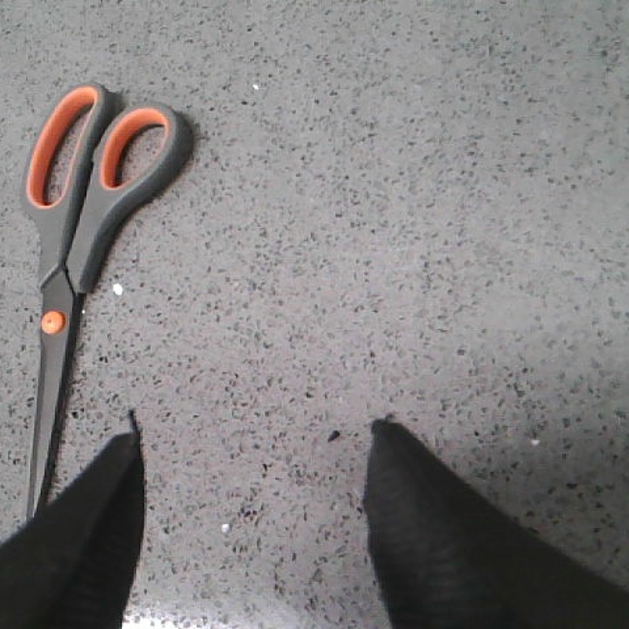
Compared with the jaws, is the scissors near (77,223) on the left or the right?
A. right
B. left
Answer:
B
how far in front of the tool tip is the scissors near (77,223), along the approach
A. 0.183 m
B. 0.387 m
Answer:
A
